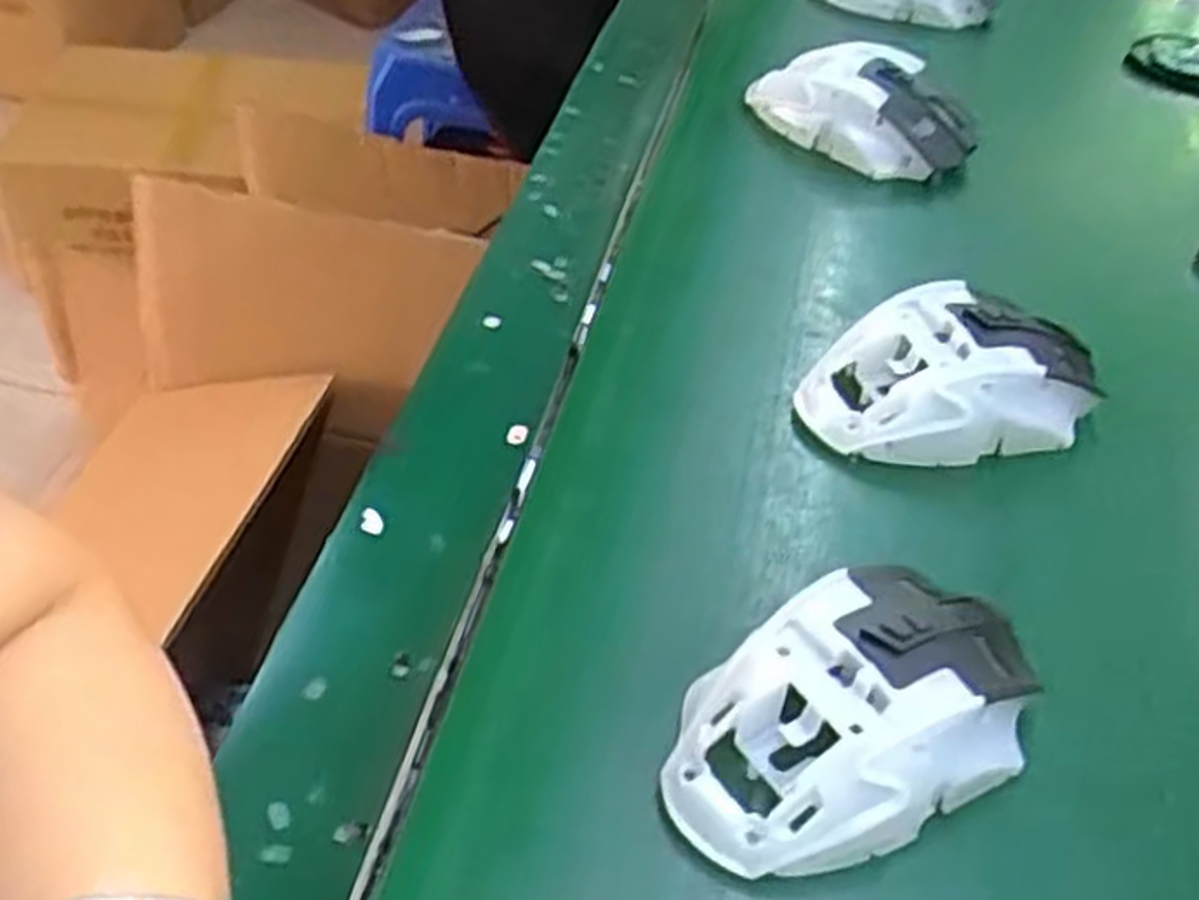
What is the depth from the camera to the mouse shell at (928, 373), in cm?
42.9
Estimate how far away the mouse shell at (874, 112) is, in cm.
57.6
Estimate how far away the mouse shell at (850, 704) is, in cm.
31.8
